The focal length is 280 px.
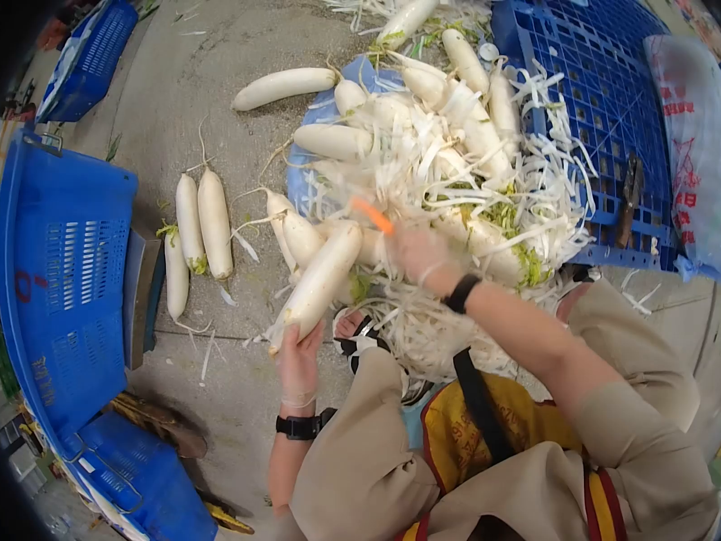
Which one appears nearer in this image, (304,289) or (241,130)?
(304,289)

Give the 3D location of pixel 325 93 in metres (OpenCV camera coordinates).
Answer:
(-0.089, -0.401, 0.536)

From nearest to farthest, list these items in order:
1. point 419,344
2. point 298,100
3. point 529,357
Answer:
1. point 529,357
2. point 419,344
3. point 298,100

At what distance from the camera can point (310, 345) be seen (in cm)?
43.0

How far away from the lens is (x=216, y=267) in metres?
0.56

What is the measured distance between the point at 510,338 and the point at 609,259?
37.1 centimetres

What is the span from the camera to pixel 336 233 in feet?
1.47

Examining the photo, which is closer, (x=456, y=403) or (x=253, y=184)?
(x=456, y=403)

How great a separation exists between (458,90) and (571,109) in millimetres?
260

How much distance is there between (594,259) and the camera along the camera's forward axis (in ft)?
1.31

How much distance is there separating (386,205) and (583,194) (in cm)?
38.3

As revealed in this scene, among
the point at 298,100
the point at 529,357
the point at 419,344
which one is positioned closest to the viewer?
the point at 529,357

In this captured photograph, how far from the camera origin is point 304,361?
1.280 feet

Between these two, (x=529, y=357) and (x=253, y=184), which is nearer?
(x=529, y=357)

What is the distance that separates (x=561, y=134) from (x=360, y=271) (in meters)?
0.48

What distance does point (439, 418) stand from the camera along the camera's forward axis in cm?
38.6

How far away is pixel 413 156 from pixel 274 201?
0.955ft

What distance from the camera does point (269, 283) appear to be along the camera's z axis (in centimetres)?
60.7

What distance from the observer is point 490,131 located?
1.314ft

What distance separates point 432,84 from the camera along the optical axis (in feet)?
1.35

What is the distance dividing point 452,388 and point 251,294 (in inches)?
18.75

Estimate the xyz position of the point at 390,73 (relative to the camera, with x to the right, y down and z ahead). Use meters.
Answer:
(0.054, -0.433, 0.492)

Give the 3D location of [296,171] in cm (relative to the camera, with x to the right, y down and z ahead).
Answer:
(-13.2, -20.0, 52.8)
